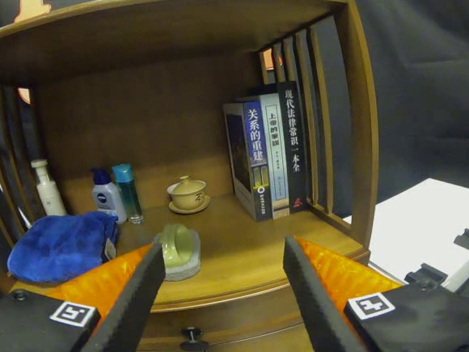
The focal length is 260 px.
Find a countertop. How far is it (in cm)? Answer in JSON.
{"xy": [253, 250], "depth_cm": 37.7}
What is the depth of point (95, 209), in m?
0.59
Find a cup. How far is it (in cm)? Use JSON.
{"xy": [188, 193], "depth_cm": 52.4}
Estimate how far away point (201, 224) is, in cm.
49.4
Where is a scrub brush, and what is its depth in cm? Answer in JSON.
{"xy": [180, 248], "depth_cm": 35.5}
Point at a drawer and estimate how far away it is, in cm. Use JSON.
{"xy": [213, 320], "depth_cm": 26.7}
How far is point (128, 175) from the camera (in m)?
0.50
